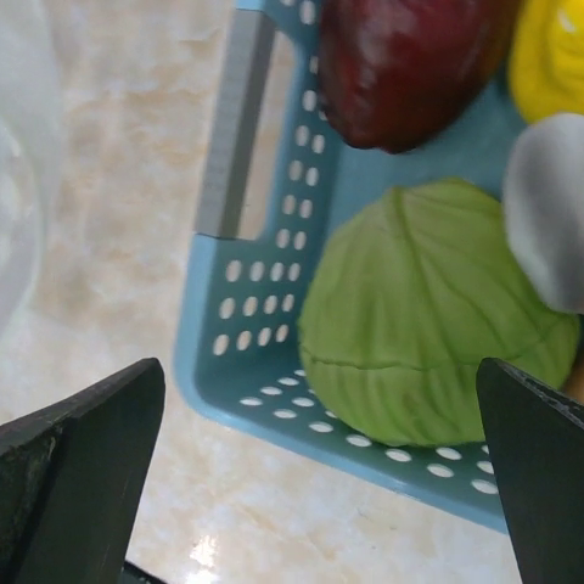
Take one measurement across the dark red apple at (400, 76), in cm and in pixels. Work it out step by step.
Real span ≈ 6.3 cm
Edges: (319, 76), (492, 76)
Span in the image = 492 − 319 = 173 px
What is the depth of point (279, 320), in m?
0.24
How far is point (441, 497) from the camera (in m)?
0.16
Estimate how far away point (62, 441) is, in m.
0.09
